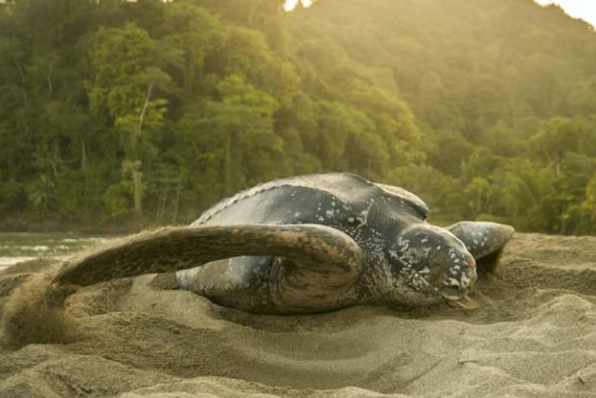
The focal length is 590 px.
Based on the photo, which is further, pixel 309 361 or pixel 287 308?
pixel 287 308

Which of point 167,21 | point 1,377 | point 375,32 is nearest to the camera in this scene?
point 1,377

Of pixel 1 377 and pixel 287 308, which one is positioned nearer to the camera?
pixel 1 377

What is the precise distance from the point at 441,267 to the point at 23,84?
3262 centimetres

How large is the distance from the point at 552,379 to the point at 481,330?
0.61 m

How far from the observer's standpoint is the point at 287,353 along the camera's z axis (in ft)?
8.23

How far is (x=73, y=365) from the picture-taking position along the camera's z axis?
1909 mm

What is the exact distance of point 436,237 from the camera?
2.87m

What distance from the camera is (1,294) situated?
3.46 m

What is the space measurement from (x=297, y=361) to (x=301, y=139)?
3449 cm

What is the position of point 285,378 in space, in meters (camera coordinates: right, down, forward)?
(-0.05, 0.70, 2.27)

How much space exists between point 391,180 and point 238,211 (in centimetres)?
3046

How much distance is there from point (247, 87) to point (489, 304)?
98.8 feet

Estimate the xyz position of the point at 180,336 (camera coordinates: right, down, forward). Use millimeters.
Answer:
(-506, 590, 2543)

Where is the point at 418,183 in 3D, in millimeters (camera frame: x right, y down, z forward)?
(6727, -844, 32691)

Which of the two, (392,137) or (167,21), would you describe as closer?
(167,21)

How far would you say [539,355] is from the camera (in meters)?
2.12

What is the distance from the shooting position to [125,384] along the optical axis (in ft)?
5.93

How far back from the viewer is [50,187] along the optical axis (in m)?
27.9

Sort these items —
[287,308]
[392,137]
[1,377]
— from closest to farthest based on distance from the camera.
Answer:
1. [1,377]
2. [287,308]
3. [392,137]

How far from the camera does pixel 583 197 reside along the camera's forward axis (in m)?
25.8

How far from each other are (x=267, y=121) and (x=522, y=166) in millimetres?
13806

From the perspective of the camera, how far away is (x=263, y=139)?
102 ft
